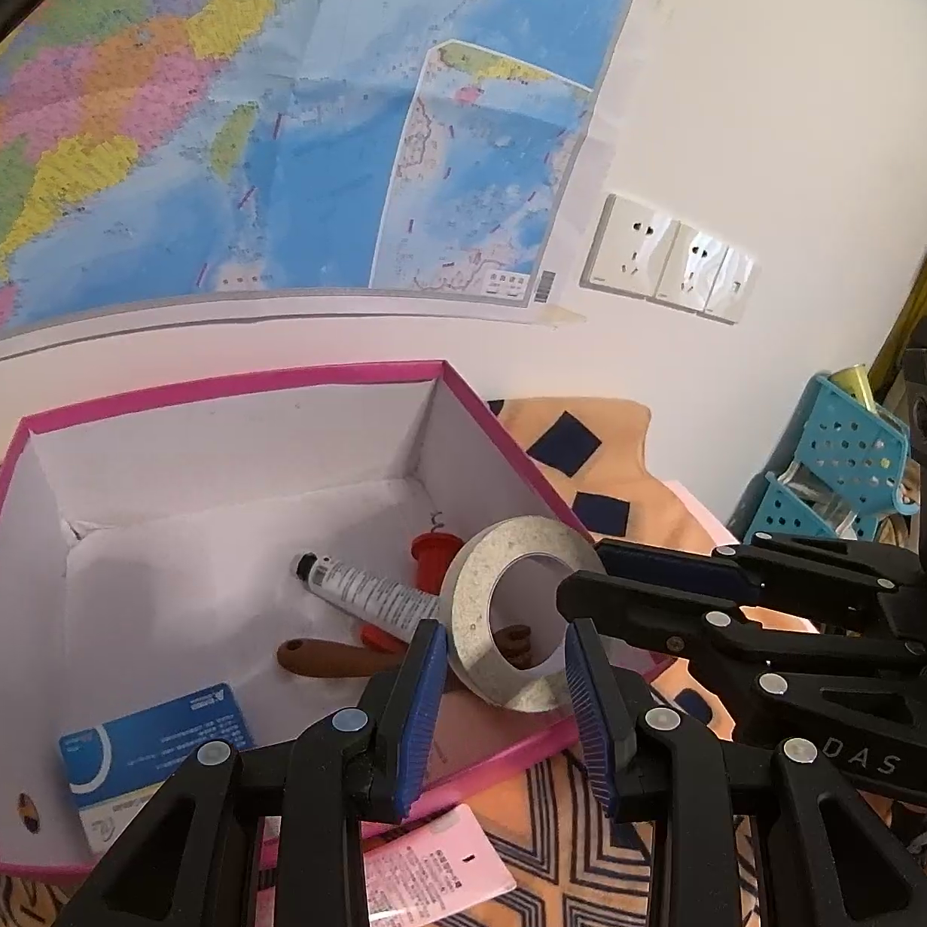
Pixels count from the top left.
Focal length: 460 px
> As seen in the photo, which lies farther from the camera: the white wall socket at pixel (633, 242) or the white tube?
The white wall socket.
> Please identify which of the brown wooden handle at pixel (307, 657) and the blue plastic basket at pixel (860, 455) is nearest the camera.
The brown wooden handle.
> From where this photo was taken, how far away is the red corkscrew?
~0.291 m.
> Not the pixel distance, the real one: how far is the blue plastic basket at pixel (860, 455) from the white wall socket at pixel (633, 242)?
~0.591 m.
